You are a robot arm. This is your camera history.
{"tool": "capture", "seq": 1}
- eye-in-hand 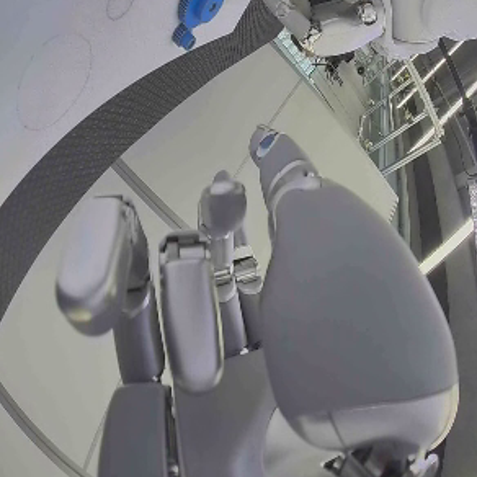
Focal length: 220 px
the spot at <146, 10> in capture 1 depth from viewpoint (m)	0.137
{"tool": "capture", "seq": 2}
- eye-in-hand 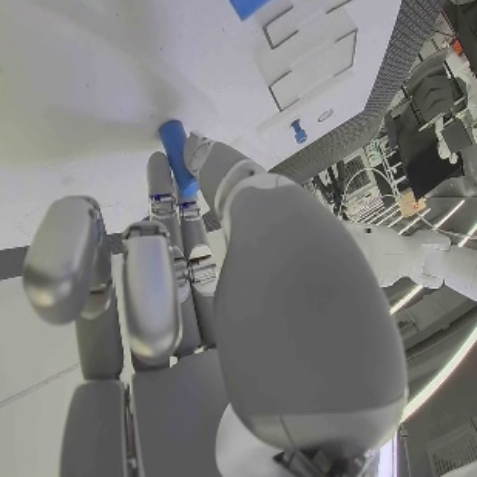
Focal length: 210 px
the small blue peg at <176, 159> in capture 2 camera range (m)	0.122
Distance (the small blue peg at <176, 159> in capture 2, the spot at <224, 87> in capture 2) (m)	0.051
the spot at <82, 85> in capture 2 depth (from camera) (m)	0.073
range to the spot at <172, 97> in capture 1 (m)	0.341
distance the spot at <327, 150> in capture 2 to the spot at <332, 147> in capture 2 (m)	0.012
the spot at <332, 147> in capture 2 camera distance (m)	0.413
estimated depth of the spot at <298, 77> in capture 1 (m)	0.872
